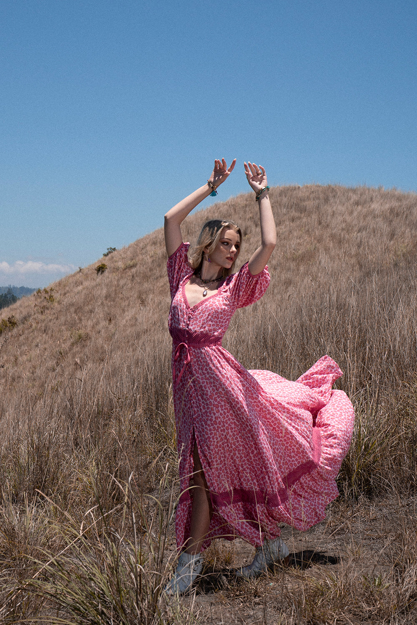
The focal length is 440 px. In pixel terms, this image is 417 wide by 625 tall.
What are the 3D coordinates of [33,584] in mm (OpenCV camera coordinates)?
(-706, 1098, 1768)

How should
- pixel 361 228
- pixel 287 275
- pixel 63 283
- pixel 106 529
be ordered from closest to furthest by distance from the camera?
1. pixel 106 529
2. pixel 287 275
3. pixel 361 228
4. pixel 63 283

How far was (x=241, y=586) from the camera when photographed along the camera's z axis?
7.50ft

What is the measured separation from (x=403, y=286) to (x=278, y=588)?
494 centimetres

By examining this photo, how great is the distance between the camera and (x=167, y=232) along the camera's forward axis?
2.91m

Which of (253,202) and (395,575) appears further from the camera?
(253,202)

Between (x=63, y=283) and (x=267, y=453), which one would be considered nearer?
(x=267, y=453)

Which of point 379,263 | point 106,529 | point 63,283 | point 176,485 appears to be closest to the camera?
point 106,529

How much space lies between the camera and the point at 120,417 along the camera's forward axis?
455cm

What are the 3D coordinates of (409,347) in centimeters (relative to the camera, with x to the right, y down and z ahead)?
(210, 36, 457)

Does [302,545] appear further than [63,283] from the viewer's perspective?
No

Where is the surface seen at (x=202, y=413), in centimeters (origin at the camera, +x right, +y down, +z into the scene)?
(-3, 58, 252)

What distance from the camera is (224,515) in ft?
8.19

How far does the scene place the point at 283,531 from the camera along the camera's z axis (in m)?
3.15

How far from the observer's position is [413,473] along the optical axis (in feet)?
10.2

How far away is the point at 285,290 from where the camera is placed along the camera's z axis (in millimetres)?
10938

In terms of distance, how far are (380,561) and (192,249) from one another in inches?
82.9

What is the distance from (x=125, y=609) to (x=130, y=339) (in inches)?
440

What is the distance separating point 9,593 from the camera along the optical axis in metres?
1.89

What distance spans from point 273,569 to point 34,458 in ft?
7.12

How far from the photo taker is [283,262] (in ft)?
48.5

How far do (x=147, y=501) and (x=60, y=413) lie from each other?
2456mm

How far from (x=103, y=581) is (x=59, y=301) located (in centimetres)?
2013
